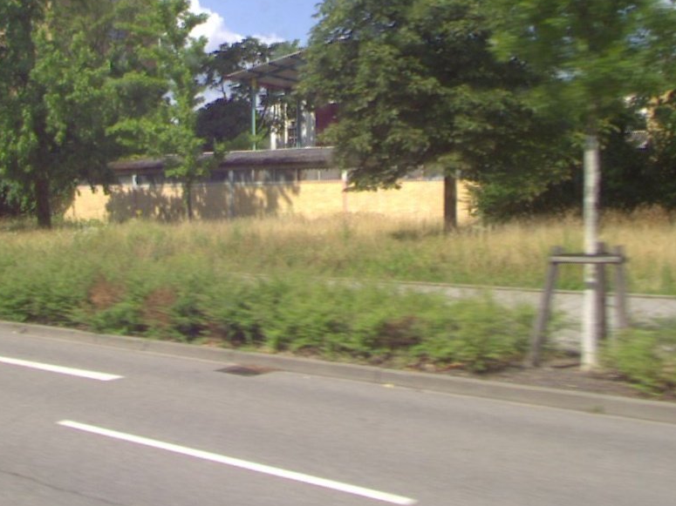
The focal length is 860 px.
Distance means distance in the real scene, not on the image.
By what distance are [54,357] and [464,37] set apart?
13.5 m

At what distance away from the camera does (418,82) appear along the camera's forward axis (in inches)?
770

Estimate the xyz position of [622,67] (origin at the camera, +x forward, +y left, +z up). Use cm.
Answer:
(759, -233, 150)

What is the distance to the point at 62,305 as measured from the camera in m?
11.2

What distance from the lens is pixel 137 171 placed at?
38.0 m

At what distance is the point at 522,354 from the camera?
29.9 feet

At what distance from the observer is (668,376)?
24.5ft

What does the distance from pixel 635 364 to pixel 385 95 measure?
44.0 ft

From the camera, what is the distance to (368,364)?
8809mm

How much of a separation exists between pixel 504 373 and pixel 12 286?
23.0 ft

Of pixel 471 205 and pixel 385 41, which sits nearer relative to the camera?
pixel 385 41

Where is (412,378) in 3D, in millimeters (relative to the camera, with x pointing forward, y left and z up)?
(8227, -657, -1120)

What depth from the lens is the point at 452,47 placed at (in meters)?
19.8

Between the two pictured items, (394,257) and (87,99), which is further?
(87,99)

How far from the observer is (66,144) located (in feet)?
92.8

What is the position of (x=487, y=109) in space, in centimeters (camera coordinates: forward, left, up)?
(2003, -329, 314)

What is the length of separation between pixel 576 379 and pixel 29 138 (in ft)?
73.8

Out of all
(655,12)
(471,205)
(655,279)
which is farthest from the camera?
(471,205)

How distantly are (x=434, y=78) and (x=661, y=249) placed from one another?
6.36 metres

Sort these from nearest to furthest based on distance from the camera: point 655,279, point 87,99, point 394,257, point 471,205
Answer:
point 655,279
point 394,257
point 87,99
point 471,205

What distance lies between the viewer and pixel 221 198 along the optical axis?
3620cm

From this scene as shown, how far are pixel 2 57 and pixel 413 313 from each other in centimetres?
2601

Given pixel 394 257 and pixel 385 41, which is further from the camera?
pixel 385 41
